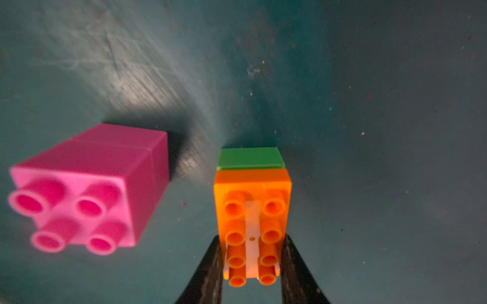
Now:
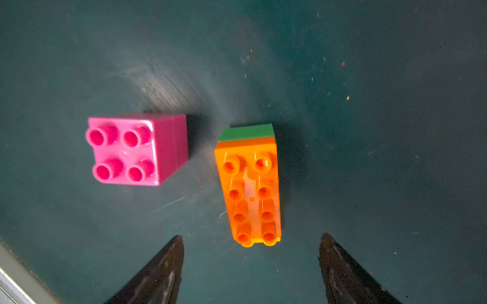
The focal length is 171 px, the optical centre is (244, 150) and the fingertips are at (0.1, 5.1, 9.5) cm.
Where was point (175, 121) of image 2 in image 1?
[154, 151]
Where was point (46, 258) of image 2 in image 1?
out of view
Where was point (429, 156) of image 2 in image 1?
[417, 192]
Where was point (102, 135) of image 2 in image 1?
[40, 202]
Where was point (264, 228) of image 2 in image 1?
[263, 271]
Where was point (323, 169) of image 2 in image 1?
[320, 198]
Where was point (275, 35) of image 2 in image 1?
[298, 46]
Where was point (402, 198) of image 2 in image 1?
[383, 224]
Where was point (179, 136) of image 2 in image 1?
[158, 163]
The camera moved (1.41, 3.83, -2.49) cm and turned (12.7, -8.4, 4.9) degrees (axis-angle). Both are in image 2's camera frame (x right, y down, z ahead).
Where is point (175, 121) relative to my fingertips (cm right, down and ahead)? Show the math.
Same point in image 1: (154, 151)
Lens distortion: small
With the camera's turn undone = (154, 151) rotated by (-12.7, 8.4, -4.9) degrees = (184, 195)
Parallax in y = 195 - 121 = 74 px
Pixels from centre = 195 - 150 = 45 px
Depth = (focal length * move down - pixels from centre * move ahead) / parallax = (171 * 3.83 - 45 * (-2.49)) / 74 = (654.93 - (-112.05)) / 74 = 766.98 / 74 = 10.4 cm
Right of the camera ~ -4.2 cm
Down from the camera ~ -1.6 cm
Offset = (right, down, depth) - fingertips = (-4.2, -1.6, 10.4) - (0.1, 5.1, 9.5) = (-4.3, -6.7, 0.9) cm
If I closed now, would that point be between the fingertips? no
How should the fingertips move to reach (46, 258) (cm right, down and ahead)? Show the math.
Same point in image 1: out of view, so can't triangulate
Estimated depth ~ 15.4 cm
Right of the camera ~ -17.9 cm
Down from the camera ~ 9.1 cm
Offset = (right, down, depth) - fingertips = (-17.9, 9.1, 15.4) - (0.1, 5.1, 9.5) = (-18.0, 4.0, 5.9) cm
If I closed now, would that point be between the fingertips? no
